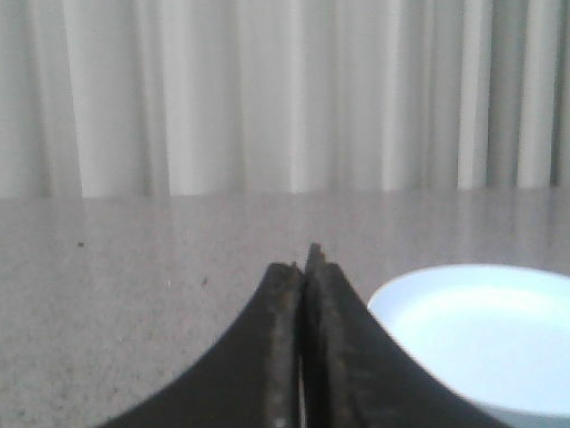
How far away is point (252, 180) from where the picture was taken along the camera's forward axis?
80.5cm

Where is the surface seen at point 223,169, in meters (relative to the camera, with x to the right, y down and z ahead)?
(-0.090, -0.066, 0.794)

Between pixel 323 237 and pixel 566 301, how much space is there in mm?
247

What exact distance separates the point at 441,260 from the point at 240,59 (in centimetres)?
42.0

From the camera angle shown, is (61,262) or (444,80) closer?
(61,262)

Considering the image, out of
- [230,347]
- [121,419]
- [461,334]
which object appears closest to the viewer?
[121,419]

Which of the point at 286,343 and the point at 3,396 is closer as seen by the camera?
the point at 286,343

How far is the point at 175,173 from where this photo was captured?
78.8 centimetres

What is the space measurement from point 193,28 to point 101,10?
127mm

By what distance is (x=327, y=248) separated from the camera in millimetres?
545

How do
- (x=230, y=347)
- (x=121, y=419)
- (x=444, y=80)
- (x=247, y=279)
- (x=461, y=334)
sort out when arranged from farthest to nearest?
(x=444, y=80), (x=247, y=279), (x=461, y=334), (x=230, y=347), (x=121, y=419)

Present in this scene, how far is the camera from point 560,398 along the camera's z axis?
0.302 metres

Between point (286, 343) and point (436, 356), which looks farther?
point (436, 356)

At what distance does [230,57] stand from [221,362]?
0.719 metres

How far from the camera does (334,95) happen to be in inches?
29.98

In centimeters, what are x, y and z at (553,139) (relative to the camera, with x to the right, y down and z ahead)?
(38.8, -10.8, 77.1)

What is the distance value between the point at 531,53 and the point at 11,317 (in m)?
0.684

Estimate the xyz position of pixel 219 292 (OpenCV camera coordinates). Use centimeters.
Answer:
(-5.4, 6.4, 45.7)

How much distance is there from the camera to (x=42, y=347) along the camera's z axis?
0.384m

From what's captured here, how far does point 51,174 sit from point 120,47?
0.218 meters

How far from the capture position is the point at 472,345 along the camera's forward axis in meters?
0.358

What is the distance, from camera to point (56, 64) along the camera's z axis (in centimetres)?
76.4

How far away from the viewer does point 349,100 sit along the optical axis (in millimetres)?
765
